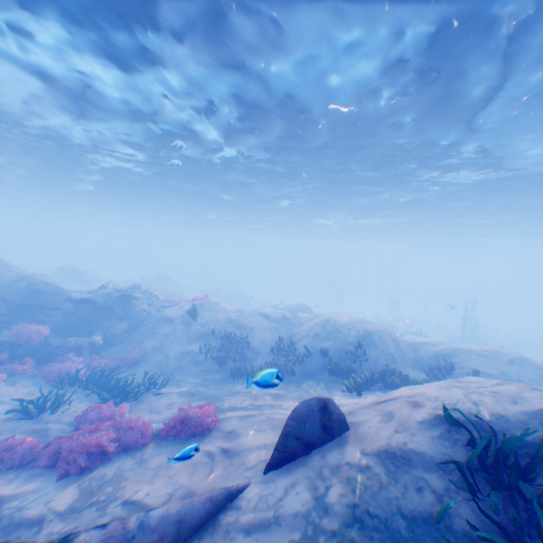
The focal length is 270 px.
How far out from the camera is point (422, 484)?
407cm

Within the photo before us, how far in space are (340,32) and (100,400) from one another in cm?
1518

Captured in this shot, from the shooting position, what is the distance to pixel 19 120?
15031 mm

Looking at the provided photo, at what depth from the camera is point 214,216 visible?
3778cm

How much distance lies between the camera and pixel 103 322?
15484 mm

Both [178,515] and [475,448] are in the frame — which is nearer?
[475,448]

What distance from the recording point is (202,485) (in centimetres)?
506

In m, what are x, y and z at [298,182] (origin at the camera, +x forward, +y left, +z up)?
(21.77, -2.14, 7.11)

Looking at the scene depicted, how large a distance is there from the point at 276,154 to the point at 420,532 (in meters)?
17.3

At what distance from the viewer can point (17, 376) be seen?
10.9 metres

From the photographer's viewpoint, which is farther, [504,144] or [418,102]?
[504,144]

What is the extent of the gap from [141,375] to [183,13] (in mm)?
14067

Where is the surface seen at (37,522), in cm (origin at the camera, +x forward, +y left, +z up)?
(512, 441, -473)

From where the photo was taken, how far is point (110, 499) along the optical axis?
540 centimetres

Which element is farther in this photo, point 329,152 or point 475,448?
point 329,152

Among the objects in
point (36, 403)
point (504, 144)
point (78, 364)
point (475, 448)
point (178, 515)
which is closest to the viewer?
point (475, 448)

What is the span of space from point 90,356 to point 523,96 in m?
21.9

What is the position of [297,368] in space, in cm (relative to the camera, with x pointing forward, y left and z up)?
(1225, -117, -438)

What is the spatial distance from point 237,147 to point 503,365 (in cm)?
1734

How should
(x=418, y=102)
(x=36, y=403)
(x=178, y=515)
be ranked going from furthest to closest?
(x=418, y=102) > (x=36, y=403) > (x=178, y=515)

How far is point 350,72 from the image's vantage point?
9.84m

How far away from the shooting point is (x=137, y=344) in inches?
603

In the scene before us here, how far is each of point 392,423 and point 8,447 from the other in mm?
9664
